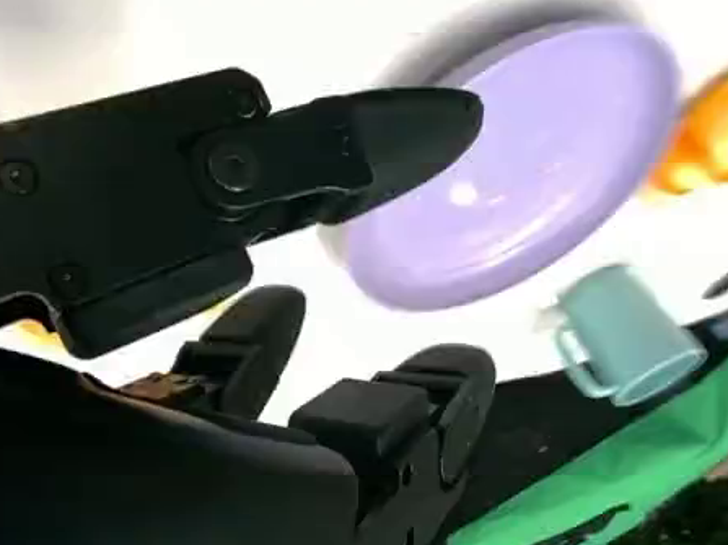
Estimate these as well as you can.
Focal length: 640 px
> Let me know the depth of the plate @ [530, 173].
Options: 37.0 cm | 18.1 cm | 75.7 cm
37.0 cm
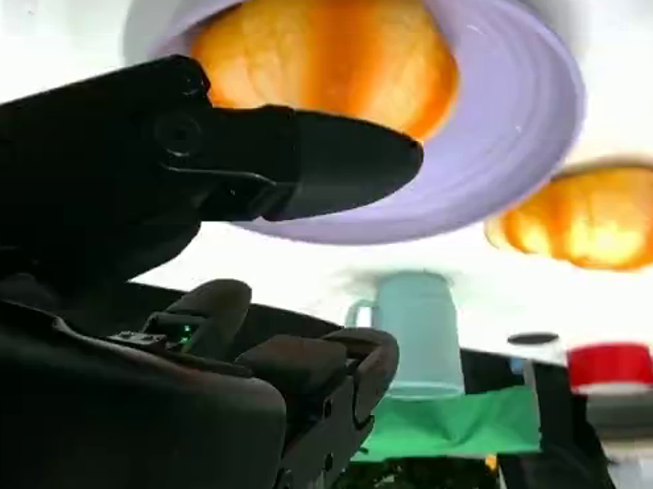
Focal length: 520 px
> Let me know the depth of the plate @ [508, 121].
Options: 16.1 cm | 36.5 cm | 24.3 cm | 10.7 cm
24.3 cm
